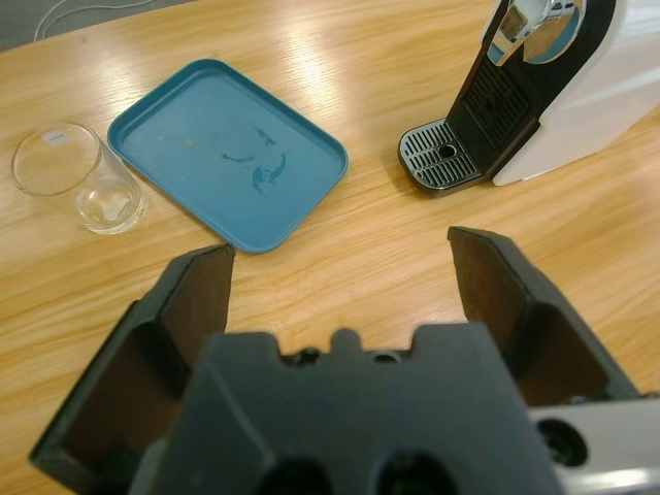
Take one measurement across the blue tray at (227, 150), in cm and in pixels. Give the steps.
Real span ≈ 17.2 cm
Edges: (182, 206), (271, 94)
Apparent span = √((271 − 182)² + (206 − 94)²) = 143 px
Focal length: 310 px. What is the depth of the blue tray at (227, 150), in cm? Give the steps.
Depth = focal length × real span / apparent span = 310 × 17.2 / 143 = 37.3 cm
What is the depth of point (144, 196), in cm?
32.2
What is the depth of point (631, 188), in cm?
37.9
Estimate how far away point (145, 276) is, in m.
0.30
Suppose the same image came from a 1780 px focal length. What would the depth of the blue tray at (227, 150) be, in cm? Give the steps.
Depth = focal length × real span / apparent span = 1780 × 17.2 / 143 = 214.1 cm
